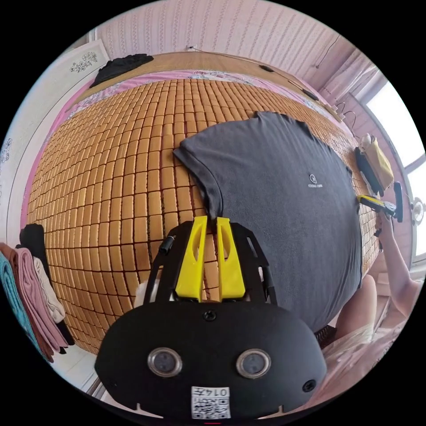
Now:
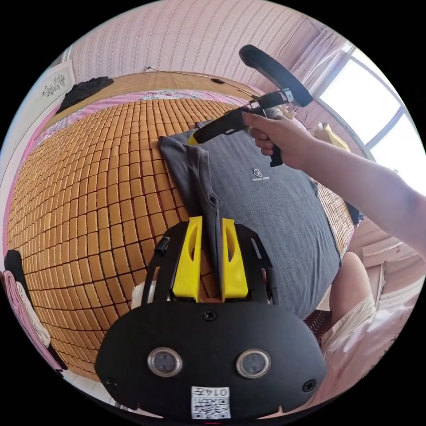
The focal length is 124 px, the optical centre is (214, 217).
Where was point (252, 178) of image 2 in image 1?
[308, 183]
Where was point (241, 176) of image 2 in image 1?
[299, 180]
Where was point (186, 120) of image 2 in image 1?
[243, 107]
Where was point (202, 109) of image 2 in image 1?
[257, 97]
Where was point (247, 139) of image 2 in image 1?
[304, 139]
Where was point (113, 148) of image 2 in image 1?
[166, 125]
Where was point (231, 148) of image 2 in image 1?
[291, 147]
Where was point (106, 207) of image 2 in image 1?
[159, 191]
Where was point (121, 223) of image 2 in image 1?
[177, 212]
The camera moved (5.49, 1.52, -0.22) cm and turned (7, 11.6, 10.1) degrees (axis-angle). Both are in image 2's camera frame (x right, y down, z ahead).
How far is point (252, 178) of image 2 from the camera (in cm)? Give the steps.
Match in image 1: (308, 183)
Lens distortion: too large to triangulate
Depth by eye ≈ 26.1 cm
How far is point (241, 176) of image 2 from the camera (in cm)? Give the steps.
Match in image 1: (299, 180)
Lens distortion: too large to triangulate
Depth by eye ≈ 25.2 cm
